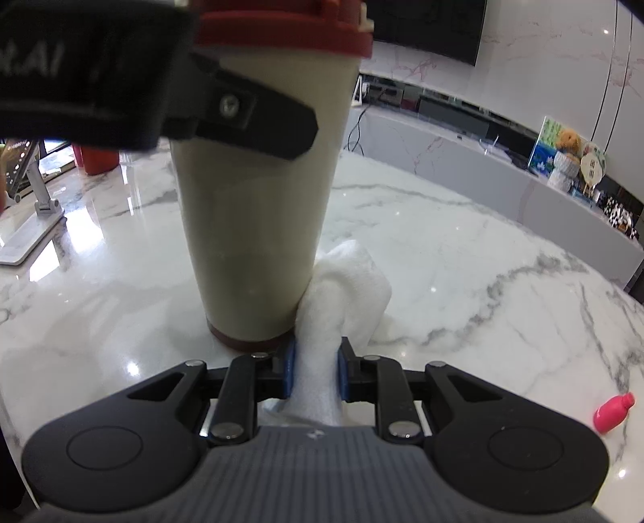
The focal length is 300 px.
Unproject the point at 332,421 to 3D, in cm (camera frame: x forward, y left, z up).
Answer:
(10.0, -0.6, -5.4)

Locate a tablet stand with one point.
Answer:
[41, 190]

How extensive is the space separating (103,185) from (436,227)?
0.408 meters

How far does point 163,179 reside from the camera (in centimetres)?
32.8

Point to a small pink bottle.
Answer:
(612, 411)

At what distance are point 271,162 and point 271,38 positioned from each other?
0.039 m

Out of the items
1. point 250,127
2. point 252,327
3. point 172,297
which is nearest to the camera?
point 250,127

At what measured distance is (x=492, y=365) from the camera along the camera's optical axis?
177 millimetres

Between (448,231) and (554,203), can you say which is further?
(554,203)

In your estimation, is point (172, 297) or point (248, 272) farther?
point (172, 297)

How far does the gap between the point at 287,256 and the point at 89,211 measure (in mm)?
281

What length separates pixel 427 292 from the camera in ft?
0.744

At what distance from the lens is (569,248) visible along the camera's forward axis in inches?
38.86

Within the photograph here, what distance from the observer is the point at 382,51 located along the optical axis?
3.982 feet

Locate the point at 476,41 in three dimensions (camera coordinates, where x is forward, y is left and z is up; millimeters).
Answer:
(889, -702, 1003)

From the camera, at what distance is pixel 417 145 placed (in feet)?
3.904

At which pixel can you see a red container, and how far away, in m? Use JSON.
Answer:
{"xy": [98, 159], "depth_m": 0.322}

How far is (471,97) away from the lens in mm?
1121

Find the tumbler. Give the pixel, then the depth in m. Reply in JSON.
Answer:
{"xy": [253, 241], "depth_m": 0.111}

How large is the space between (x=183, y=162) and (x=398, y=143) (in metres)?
1.328

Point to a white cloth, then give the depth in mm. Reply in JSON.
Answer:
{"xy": [345, 297], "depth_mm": 154}

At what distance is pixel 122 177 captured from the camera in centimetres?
32.9
